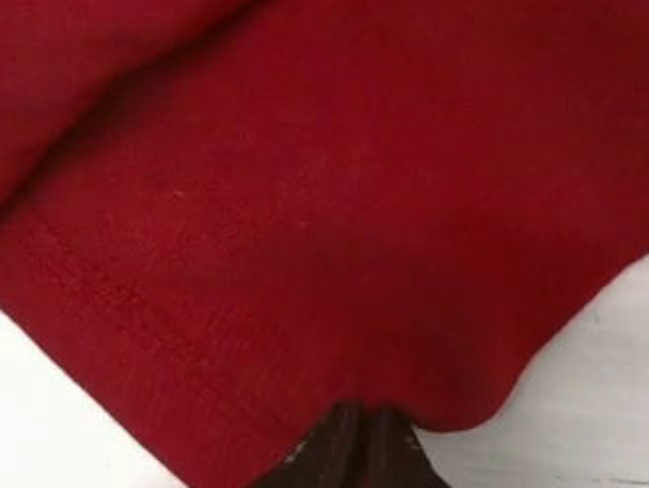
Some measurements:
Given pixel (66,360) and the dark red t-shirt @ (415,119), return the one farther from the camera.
Pixel (66,360) is more distant.
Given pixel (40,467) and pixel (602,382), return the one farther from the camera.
Pixel (40,467) is more distant.
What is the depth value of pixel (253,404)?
Looks like 5.6 inches.
